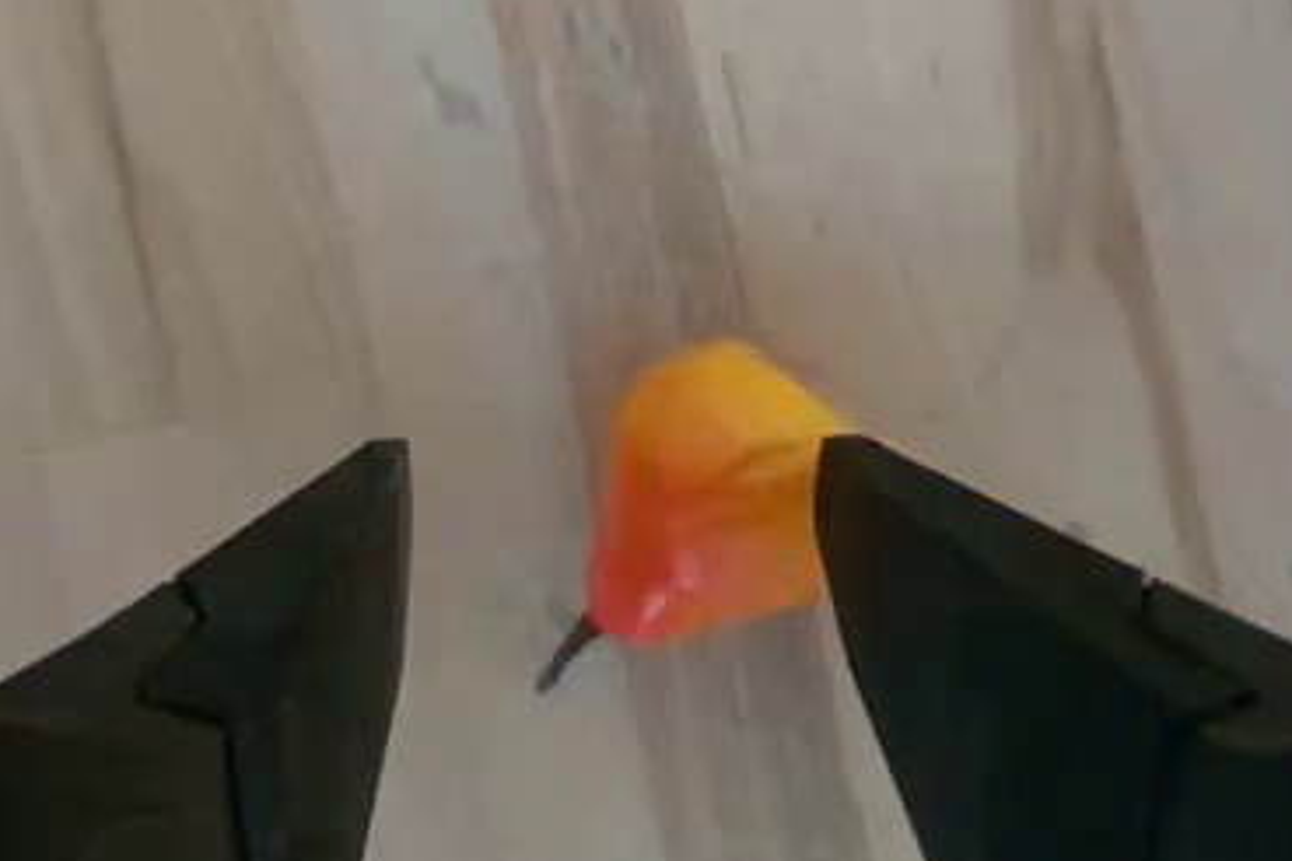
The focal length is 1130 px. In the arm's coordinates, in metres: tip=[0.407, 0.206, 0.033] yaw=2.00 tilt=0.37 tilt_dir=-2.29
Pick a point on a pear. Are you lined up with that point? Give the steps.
Pear: at (709, 495)
Where the gripper would land: (619, 454)
Offset right in the image ≈ 0.010 m
Offset up in the image ≈ -0.003 m
Image right, in the arm's axes = (cos(yaw), sin(yaw)) = (cos(2.00), sin(2.00)) = (-0.416, 0.909)
Image up, in the arm's axes = (-sin(yaw), cos(yaw)) = (-0.909, -0.416)
Move = offset right × image right + offset up × image up = 0.010 × (-0.416, 0.909) + (-0.003) × (-0.909, -0.416) = (-0.001, 0.010) m
New position = tip + move = (0.407, 0.206) + (-0.001, 0.010) = (0.406, 0.216) m
Distance to move = √((-0.001)² + 0.010²) = 0.010 m
Lined up (within 0.02 m)? 0.010 < 0.02, so yes
